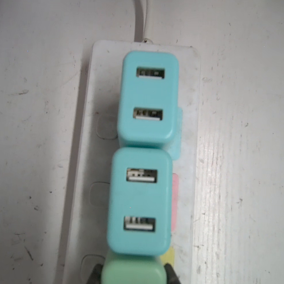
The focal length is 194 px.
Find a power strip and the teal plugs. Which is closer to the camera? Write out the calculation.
Power strip: pixel (184, 160), depth ≈ 14.6 cm
Teal plugs: pixel (145, 97), depth ≈ 8.8 cm
Depths: 8.8 < 14.6
Closer to the camera: teal plugs
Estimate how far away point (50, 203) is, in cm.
15.2
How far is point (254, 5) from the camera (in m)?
0.173
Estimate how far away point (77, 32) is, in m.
0.170
